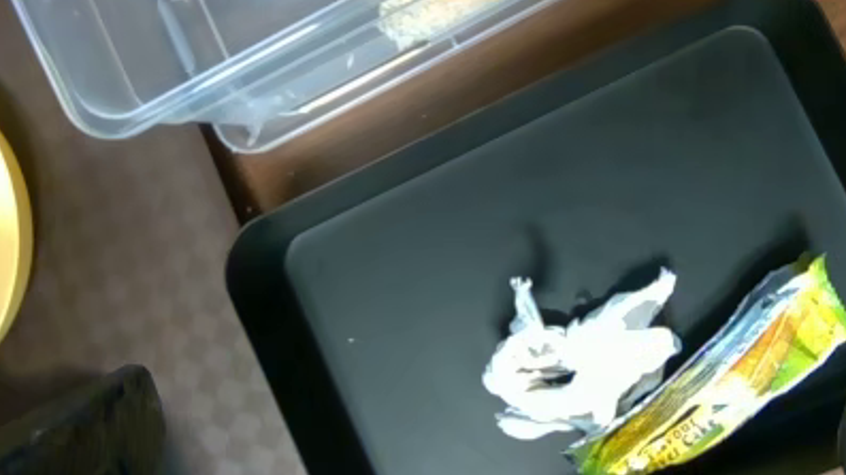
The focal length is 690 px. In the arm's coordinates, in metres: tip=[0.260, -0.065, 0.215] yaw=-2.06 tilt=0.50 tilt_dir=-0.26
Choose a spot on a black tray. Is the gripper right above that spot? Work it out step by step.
Black tray: pixel (416, 267)
Spot straight below the gripper: (555, 281)
Error right in the image ≈ -0.064 m
Error up in the image ≈ 0.006 m
Image right, in the arm's axes = (cos(yaw), sin(yaw)) = (cos(-2.06), sin(-2.06)) = (-0.470, -0.883)
Image up, in the arm's axes = (-sin(yaw), cos(yaw)) = (0.883, -0.470)
Move = error right · image right + error up · image up = -0.064 · (-0.470, -0.883) + 0.006 · (0.883, -0.470) = (0.035, 0.054) m
New position = tip + move = (0.260, -0.065) + (0.035, 0.054) = (0.295, -0.011) m
Length of the move = √(0.035² + 0.054²) = 0.064 m
Lined up (within 0.02 m)? 0.064 ≥ 0.02, so no
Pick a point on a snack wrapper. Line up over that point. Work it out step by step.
Snack wrapper: pixel (723, 384)
Spot straight below the gripper: (555, 281)
Error right in the image ≈ 0.071 m
Error up in the image ≈ -0.040 m
Image right, in the arm's axes = (cos(yaw), sin(yaw)) = (cos(-2.06), sin(-2.06)) = (-0.470, -0.883)
Image up, in the arm's axes = (-sin(yaw), cos(yaw)) = (0.883, -0.470)
Move = error right · image right + error up · image up = 0.071 · (-0.470, -0.883) + (-0.040) · (0.883, -0.470) = (-0.069, -0.044) m
New position = tip + move = (0.260, -0.065) + (-0.069, -0.044) = (0.191, -0.109) m
Length of the move = √((-0.069)² + (-0.044)²) = 0.082 m
Lined up already (within 0.02 m)? 0.082 ≥ 0.02, so no
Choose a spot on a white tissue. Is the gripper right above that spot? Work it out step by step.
White tissue: pixel (574, 356)
Spot straight below the gripper: (555, 281)
Error right in the image ≈ 0.009 m
Error up in the image ≈ -0.032 m
Image right, in the arm's axes = (cos(yaw), sin(yaw)) = (cos(-2.06), sin(-2.06)) = (-0.470, -0.883)
Image up, in the arm's axes = (-sin(yaw), cos(yaw)) = (0.883, -0.470)
Move = error right · image right + error up · image up = 0.009 · (-0.470, -0.883) + (-0.032) · (0.883, -0.470) = (-0.032, 0.007) m
New position = tip + move = (0.260, -0.065) + (-0.032, 0.007) = (0.228, -0.058) m
Length of the move = √((-0.032)² + 0.007²) = 0.033 m
Lined up (within 0.02 m)? 0.033 ≥ 0.02, so no
